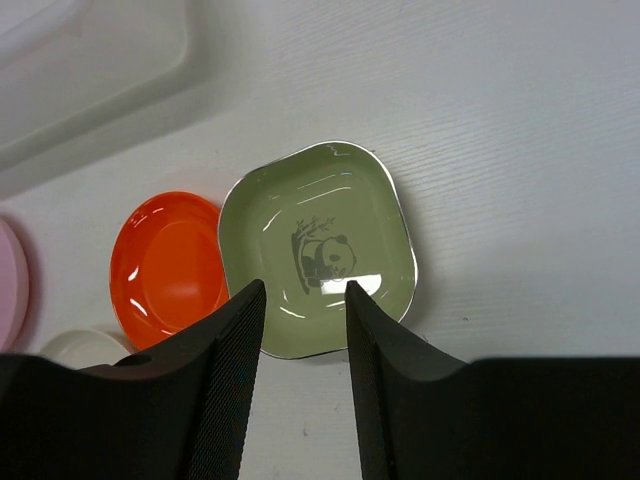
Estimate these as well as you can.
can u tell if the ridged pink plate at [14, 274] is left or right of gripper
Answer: Left.
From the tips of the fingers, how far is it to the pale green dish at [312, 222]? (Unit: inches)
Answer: 6.4 in.
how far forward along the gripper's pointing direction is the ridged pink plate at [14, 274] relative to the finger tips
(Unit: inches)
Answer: 6.5 in.
